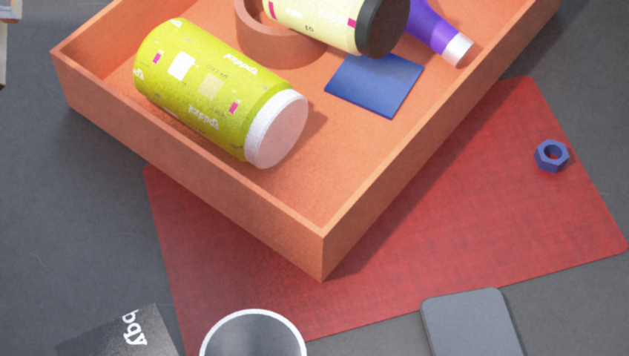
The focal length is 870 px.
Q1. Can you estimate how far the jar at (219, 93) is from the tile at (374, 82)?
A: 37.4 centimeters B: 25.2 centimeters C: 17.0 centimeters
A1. C

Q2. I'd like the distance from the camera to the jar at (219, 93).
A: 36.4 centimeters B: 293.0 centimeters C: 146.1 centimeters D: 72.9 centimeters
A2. D

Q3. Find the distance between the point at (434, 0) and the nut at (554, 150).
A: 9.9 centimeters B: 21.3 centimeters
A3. B

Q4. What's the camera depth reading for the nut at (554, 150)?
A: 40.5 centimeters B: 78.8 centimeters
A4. B

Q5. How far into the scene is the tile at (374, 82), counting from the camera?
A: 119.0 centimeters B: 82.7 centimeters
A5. B

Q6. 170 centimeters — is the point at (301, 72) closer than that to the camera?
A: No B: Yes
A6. B

